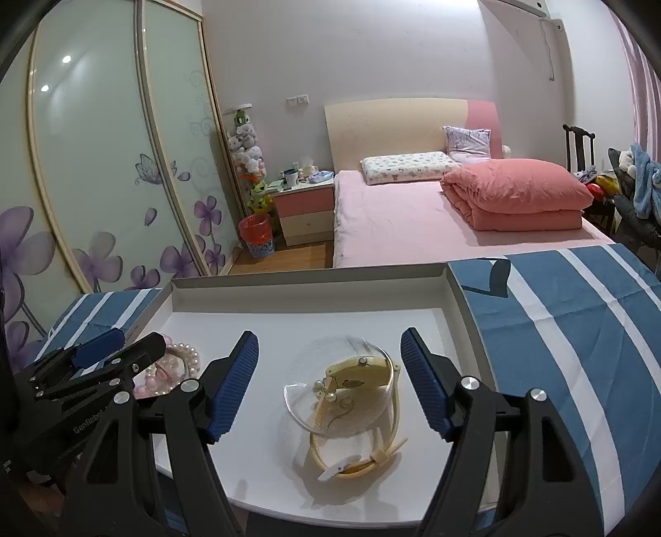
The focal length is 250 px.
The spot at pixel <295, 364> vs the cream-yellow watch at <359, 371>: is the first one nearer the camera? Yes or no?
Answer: No
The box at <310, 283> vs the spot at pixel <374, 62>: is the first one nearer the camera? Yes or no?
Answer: Yes
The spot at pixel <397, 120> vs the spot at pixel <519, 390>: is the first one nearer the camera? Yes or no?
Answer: No
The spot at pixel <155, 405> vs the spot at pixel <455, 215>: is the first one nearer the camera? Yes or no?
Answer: Yes
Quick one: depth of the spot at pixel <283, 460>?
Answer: 12.9 cm
